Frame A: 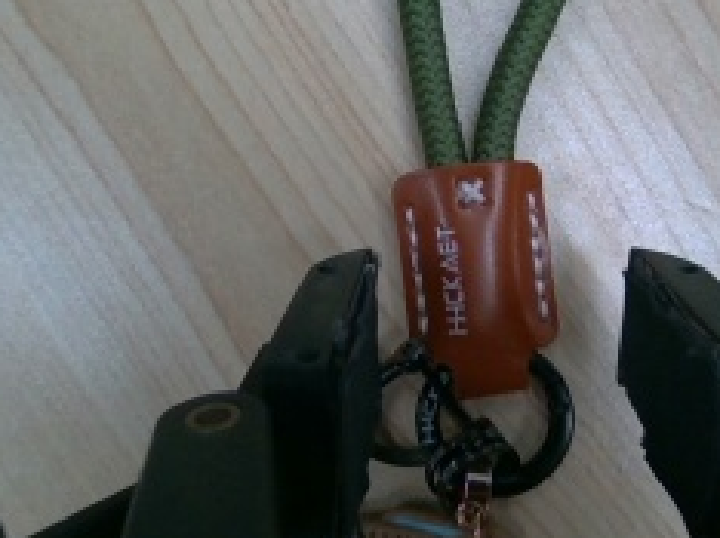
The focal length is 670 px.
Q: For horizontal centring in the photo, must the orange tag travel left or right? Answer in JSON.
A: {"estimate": "left"}
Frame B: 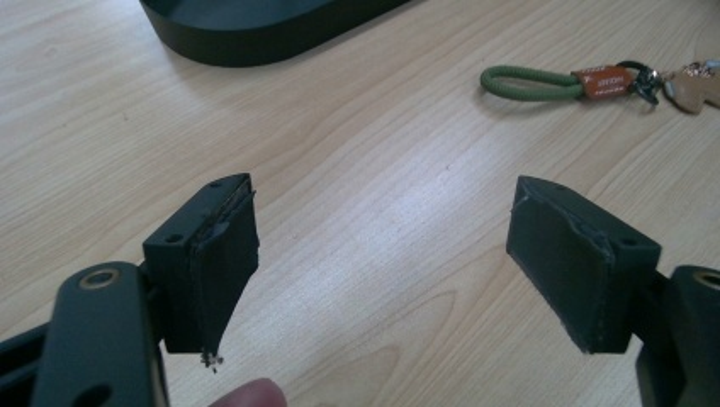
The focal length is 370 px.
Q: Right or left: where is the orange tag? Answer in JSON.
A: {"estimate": "right"}
